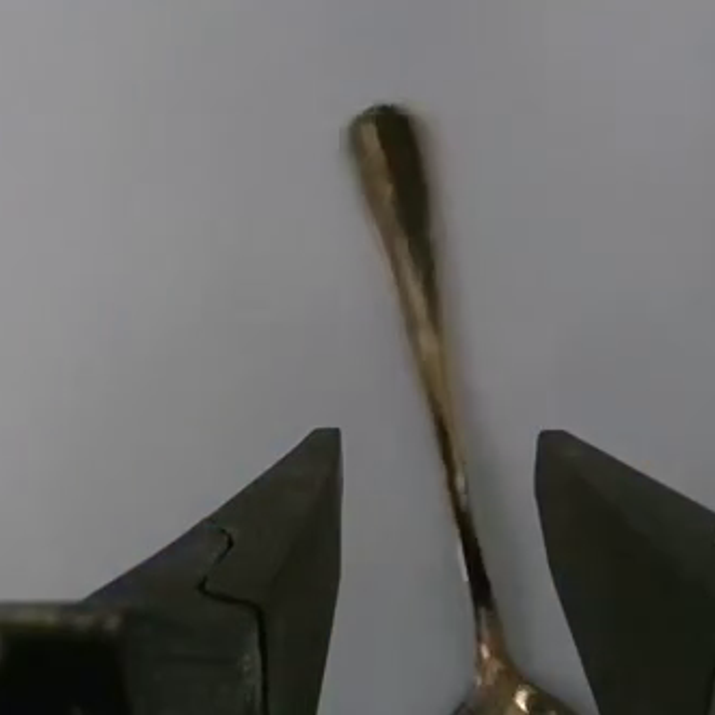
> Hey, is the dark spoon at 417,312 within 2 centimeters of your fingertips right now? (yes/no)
no
